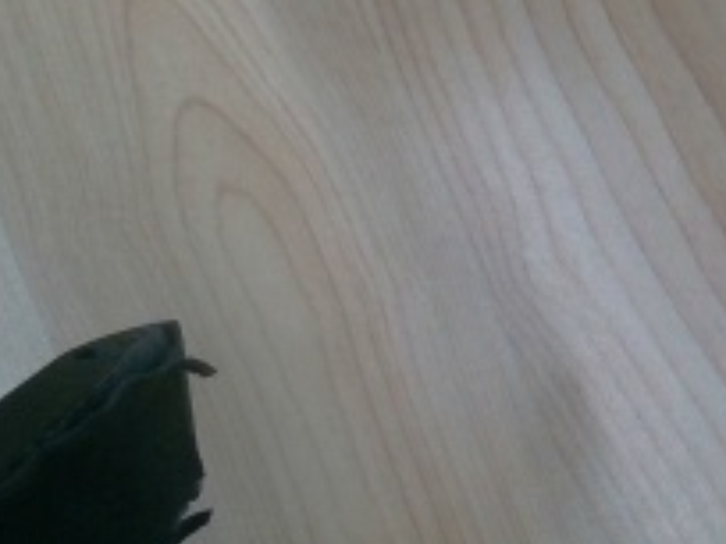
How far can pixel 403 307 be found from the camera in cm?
17.6

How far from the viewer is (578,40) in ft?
0.599

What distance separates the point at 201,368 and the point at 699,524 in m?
0.118

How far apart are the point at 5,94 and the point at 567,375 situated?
140mm

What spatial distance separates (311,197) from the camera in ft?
0.592

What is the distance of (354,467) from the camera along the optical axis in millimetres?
172

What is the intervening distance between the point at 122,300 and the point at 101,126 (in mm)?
39

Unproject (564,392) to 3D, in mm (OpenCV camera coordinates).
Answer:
(46, 28, 172)

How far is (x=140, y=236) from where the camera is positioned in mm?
181

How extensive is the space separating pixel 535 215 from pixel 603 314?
1.11 inches

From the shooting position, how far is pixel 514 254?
177 mm

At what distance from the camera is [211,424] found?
0.574ft

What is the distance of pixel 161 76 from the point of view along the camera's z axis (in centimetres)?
18.6

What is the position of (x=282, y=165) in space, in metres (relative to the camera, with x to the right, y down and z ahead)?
(-0.017, -0.024, 0.182)

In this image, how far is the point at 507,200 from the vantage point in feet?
0.585

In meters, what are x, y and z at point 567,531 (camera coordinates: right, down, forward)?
(0.046, 0.059, 0.168)

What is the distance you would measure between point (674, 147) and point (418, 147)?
0.062m

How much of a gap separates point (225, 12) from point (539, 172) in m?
0.080
